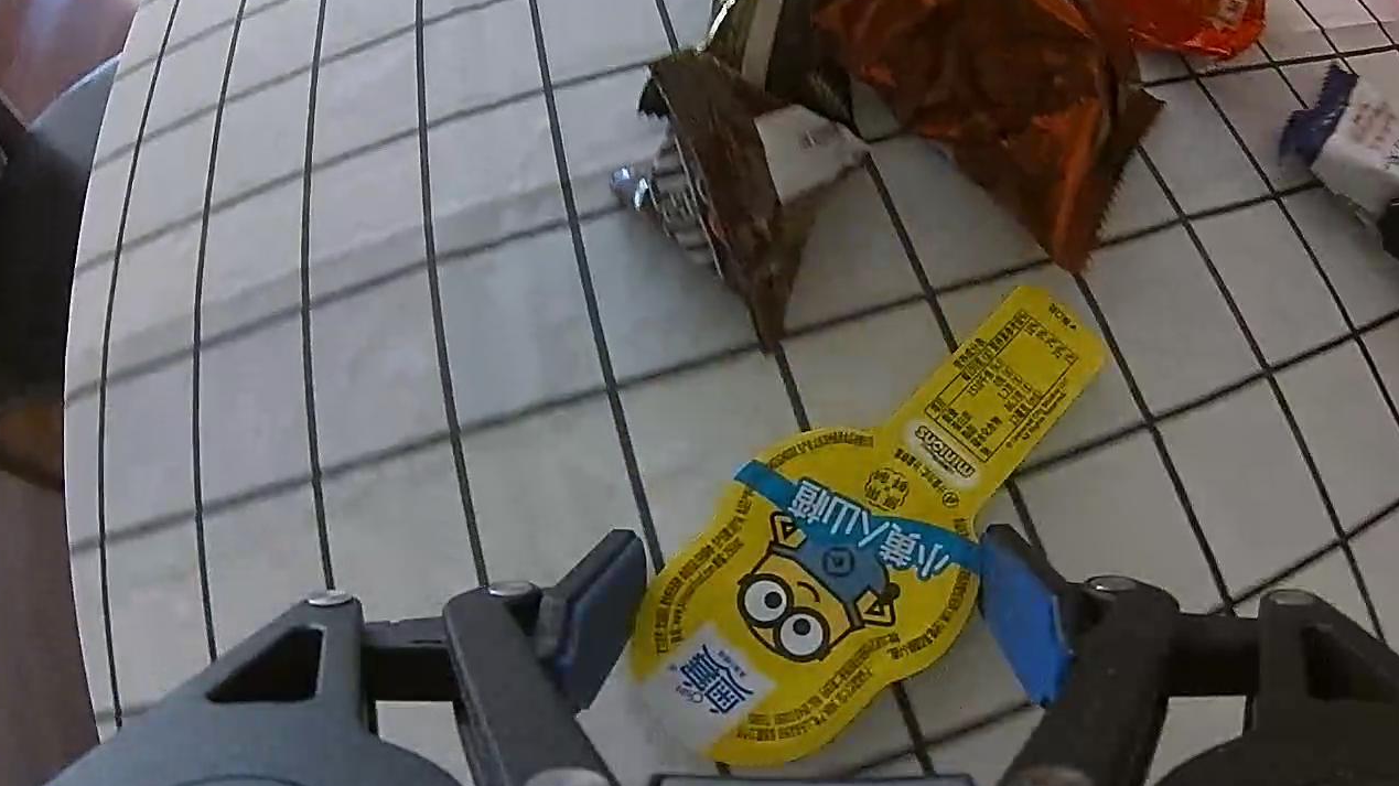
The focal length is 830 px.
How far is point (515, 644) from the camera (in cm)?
8.5
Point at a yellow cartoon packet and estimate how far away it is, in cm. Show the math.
Position in the image: (828, 578)
Endpoints: (806, 433), (957, 634)
Size in pixels = sqrt((957 - 806)**2 + (634 - 433)**2) = 251 px
Actual size ~ 4.7 cm
Depth = focal length * actual size / size in pixels = 830 * 4.7 / 251 = 15.5 cm
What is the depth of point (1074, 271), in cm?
18.7
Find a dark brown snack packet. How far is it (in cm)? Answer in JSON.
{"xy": [957, 6], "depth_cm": 16.7}
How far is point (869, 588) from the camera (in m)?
0.14
